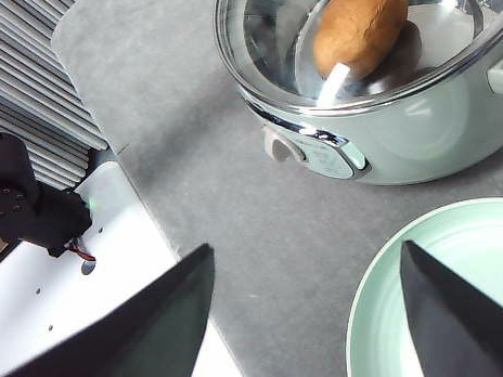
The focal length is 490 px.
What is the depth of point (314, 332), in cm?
38.2
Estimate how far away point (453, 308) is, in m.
0.090
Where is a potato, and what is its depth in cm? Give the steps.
Pixel: (364, 17)
Edges: (324, 12), (392, 46)
Span in pixels = sqrt((392 - 324)^2 + (46 - 12)^2) = 76 px
Physical span ≈ 5.9 cm
Depth = focal length * physical span / span in pixels = 490 * 5.9 / 76 = 38.0 cm
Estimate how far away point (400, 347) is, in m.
0.345
